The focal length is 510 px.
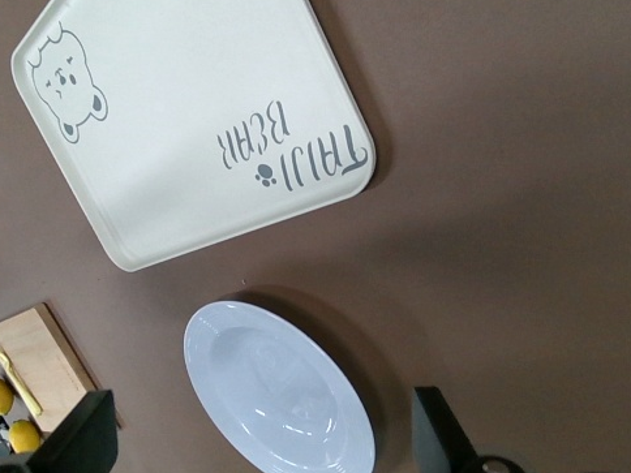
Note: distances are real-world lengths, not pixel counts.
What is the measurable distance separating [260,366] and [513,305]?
26.3 cm

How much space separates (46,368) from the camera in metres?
0.848

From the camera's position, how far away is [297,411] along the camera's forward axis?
19.63 inches

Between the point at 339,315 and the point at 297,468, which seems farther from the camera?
the point at 297,468

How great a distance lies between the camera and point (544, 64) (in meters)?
0.264

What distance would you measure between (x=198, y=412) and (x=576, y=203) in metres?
0.518

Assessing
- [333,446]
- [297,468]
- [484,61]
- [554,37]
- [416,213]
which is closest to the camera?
[554,37]

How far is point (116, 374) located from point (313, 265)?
46.3 cm

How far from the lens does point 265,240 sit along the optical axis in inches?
17.25

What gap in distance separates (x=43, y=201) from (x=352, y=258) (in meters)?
0.456

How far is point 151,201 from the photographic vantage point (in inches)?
19.69

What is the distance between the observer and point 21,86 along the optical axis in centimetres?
52.9

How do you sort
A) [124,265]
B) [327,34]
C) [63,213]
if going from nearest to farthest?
[327,34] → [124,265] → [63,213]

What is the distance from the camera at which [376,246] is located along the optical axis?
376 mm

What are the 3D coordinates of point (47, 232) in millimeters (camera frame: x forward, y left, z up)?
(668, 362, 5)

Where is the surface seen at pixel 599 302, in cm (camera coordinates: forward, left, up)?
(30.3, -16.7, -3.9)

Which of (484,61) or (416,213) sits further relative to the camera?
(416,213)

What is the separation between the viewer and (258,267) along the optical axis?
458 mm

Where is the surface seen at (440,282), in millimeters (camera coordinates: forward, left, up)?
(359, -87, -32)

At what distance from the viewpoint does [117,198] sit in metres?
0.530

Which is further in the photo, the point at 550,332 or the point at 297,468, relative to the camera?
the point at 297,468

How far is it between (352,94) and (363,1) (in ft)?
0.189

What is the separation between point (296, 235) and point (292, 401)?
0.597ft
